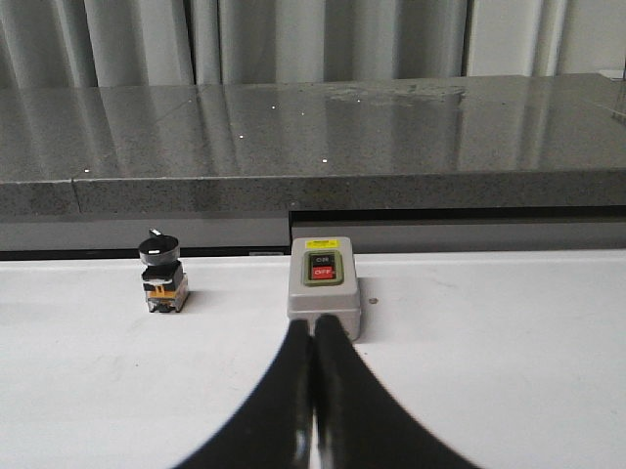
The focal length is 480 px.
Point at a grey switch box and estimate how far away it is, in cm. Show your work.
Pixel: (325, 289)
Endpoints: (289, 284), (359, 289)
Size in pixels = sqrt((359 - 289)**2 + (289 - 284)**2) = 70 px
Actual size ~ 5.7 cm
Distance from the camera = focal length * actual size / size in pixels = 480 * 5.7 / 70 = 39.1 cm
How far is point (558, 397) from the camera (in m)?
0.339
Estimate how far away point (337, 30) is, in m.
1.054
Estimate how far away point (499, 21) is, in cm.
99.6
